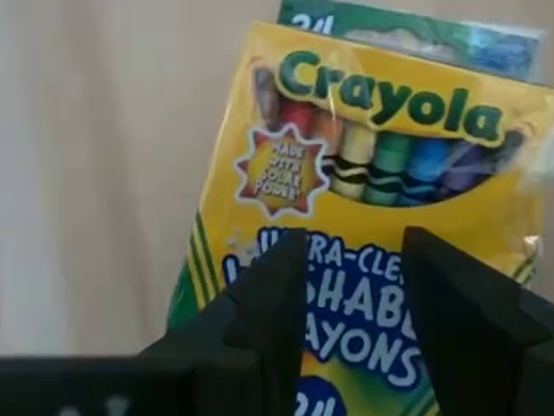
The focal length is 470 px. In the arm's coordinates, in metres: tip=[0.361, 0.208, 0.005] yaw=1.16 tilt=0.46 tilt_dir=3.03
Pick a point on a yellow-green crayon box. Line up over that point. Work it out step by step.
Yellow-green crayon box: pixel (354, 114)
Where the gripper would land: (361, 254)
Offset right in the picture ≈ -0.001 m
Offset up in the picture ≈ 0.031 m
Picture right, in the arm's axes = (cos(yaw), sin(yaw)) = (cos(1.16), sin(1.16)) = (0.399, 0.917)
Picture up, in the arm's axes = (-sin(yaw), cos(yaw)) = (-0.917, 0.399)
Move = offset right × picture right + offset up × picture up = -0.001 × (0.399, 0.917) + 0.031 × (-0.917, 0.399) = (-0.029, 0.011) m
Target = tip + move = (0.361, 0.208) + (-0.029, 0.011) = (0.332, 0.219) m
Length of the move = √((-0.029)² + 0.011²) = 0.031 m
Lined up before the move (within 0.02 m)? 0.031 ≥ 0.02, so no
